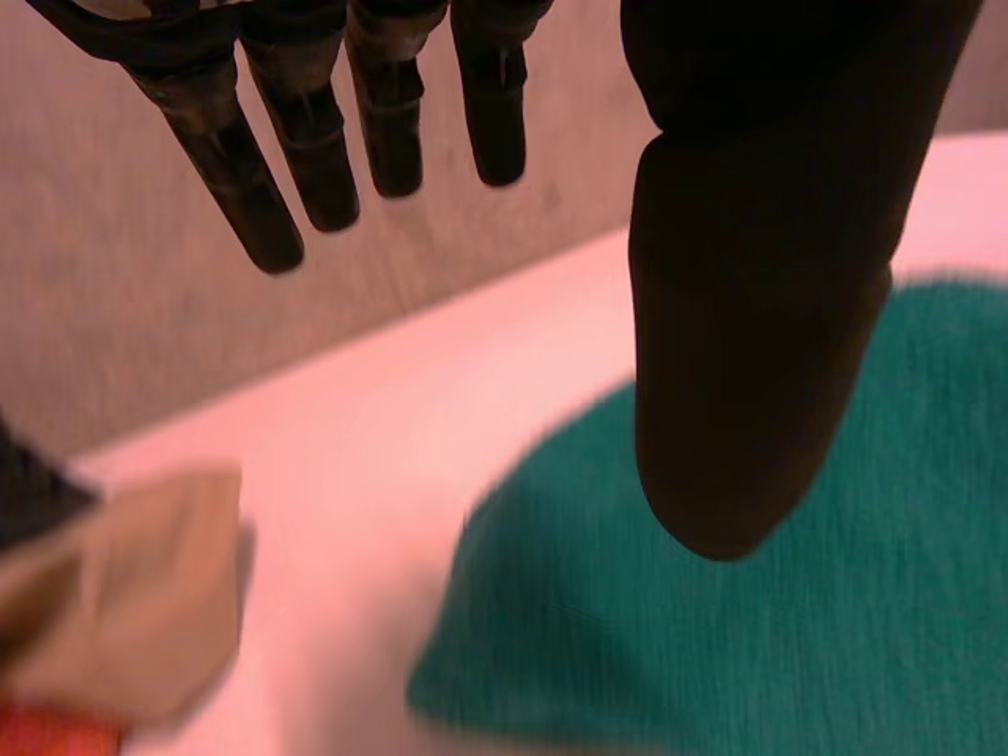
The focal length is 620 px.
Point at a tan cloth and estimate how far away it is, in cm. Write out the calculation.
Pixel: (118, 592)
Endpoints: (121, 490), (121, 723)
Size in the image = 723 - 490 = 233 px
Real size ≈ 9.5 cm
Distance = focal length * real size / size in the image = 620 * 9.5 / 233 = 25.3 cm
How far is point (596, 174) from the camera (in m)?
0.765
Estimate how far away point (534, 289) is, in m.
0.661
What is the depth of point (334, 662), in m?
0.252
